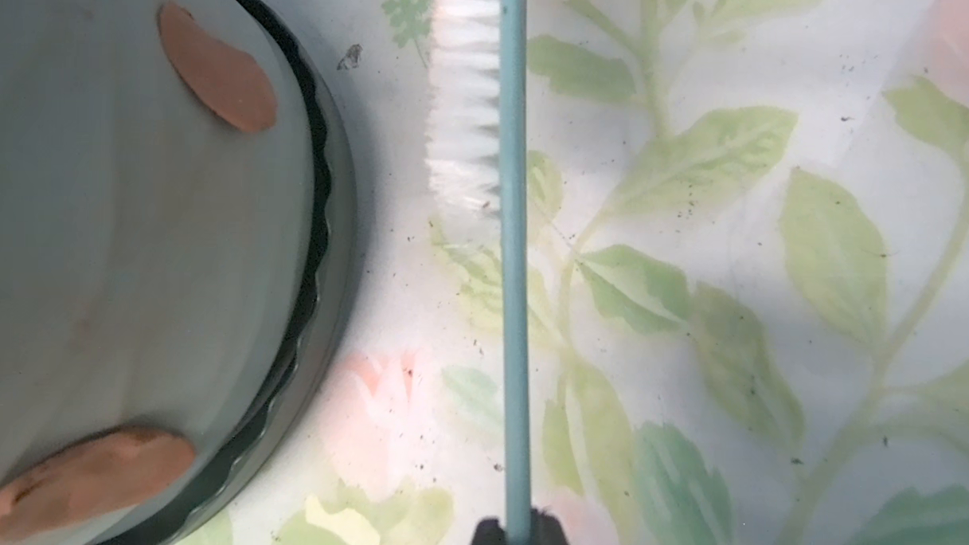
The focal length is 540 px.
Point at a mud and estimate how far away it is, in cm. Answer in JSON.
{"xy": [217, 72], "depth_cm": 14.0}
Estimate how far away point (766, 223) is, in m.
0.162
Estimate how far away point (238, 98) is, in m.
0.145
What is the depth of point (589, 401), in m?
0.164
